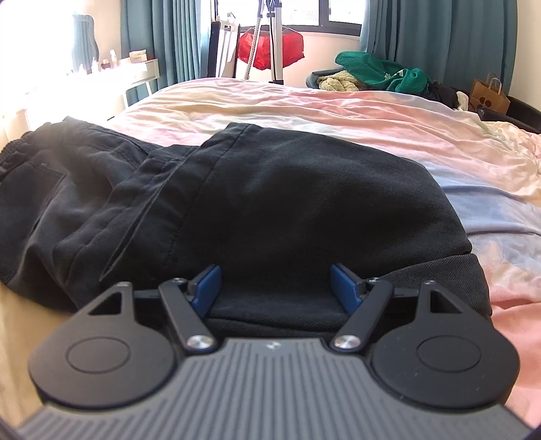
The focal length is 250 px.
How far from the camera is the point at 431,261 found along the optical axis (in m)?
0.131

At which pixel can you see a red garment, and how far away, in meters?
(290, 47), 1.220 meters

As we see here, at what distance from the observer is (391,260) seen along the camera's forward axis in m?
0.138

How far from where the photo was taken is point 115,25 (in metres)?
1.357

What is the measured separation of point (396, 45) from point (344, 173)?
1774 mm

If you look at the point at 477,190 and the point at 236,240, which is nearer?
the point at 236,240

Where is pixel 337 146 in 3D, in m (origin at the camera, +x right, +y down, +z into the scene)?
(0.049, -0.052, 0.194)

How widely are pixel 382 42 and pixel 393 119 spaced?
1.312 m

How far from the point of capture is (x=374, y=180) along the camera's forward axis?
0.159 metres

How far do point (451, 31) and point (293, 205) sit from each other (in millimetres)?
2015

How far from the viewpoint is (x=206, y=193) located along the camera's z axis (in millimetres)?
152

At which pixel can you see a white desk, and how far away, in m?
[142, 72], 1.432 m

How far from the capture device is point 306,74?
5.449ft

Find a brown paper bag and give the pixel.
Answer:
(490, 92)

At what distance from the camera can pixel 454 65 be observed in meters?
1.258

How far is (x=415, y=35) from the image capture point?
1.216m

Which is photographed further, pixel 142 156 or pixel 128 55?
pixel 128 55

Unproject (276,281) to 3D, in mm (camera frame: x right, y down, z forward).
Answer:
(0, 39, 136)

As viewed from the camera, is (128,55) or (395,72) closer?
(395,72)

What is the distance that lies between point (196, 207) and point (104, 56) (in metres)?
2.186
